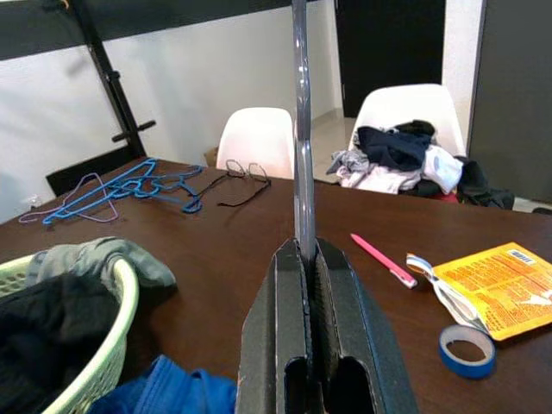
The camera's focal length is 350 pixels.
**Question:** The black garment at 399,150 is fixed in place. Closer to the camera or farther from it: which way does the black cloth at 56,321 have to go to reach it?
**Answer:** farther

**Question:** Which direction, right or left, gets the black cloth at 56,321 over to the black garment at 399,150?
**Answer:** right

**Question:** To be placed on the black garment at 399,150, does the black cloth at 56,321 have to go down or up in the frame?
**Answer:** up

